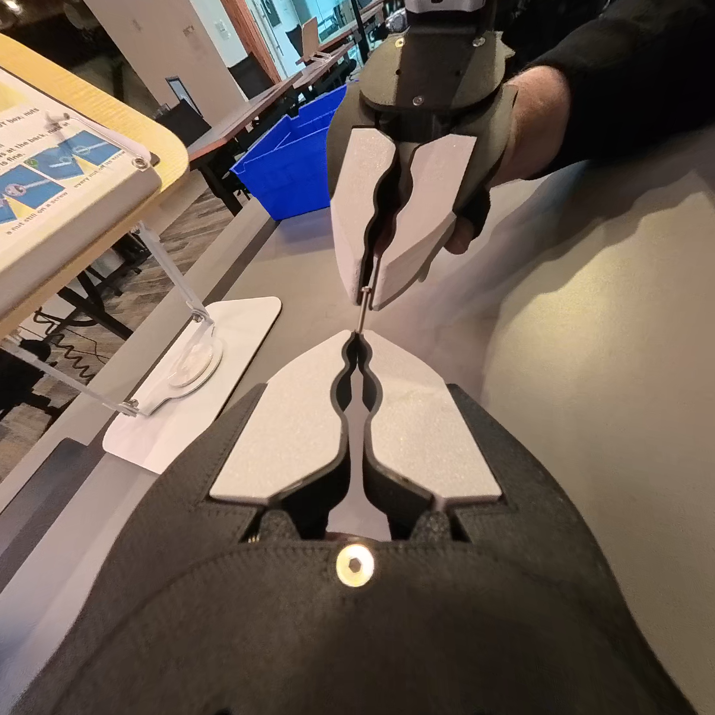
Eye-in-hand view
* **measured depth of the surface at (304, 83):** 242.6 centimeters
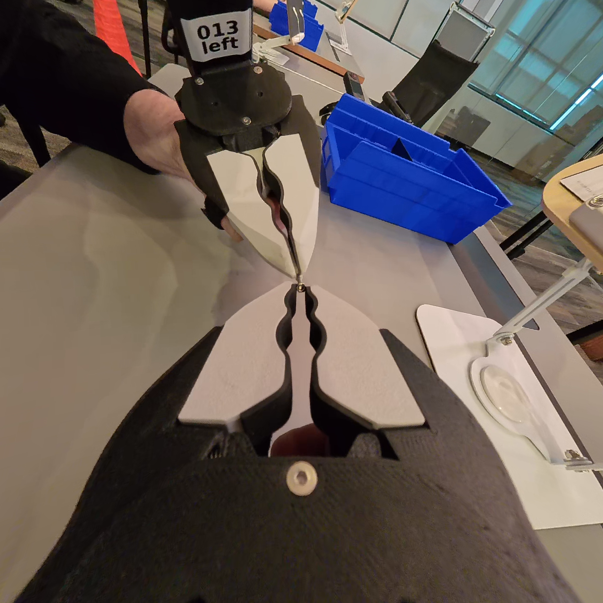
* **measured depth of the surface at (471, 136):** 447.8 centimeters
